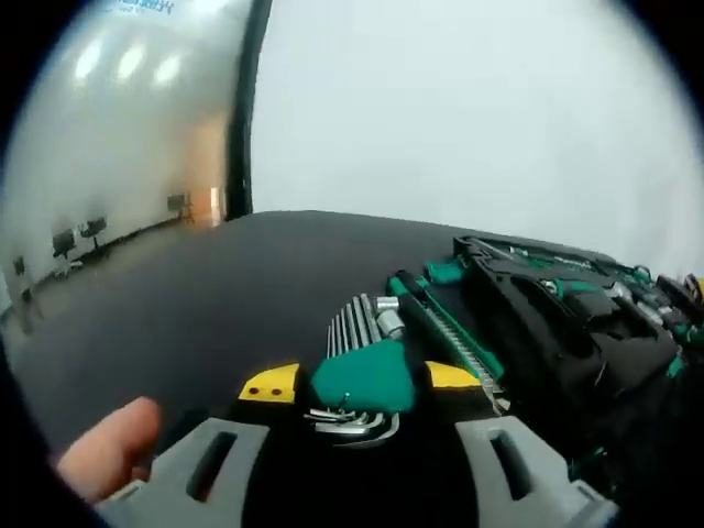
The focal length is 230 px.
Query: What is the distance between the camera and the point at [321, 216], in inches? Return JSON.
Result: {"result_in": 21.1}
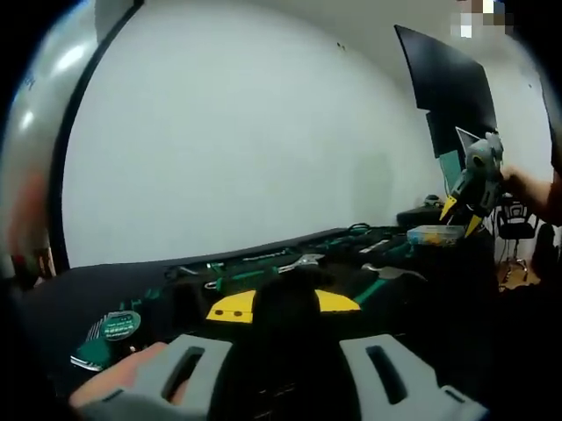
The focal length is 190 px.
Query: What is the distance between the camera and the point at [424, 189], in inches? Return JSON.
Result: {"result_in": 62.6}
